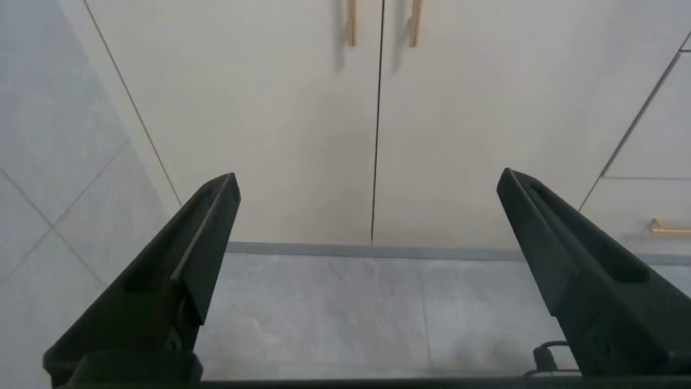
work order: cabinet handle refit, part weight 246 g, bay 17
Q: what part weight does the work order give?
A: the work order gives a part weight of 246 g.
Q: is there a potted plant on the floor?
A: no, there isn't one
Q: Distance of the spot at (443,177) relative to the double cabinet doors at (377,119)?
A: Going straight from the double cabinet doors at (377,119) to the spot at (443,177) covers 6.7 inches.
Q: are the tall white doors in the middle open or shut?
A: they're shut.
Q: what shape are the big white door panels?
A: they're flat rectangles.
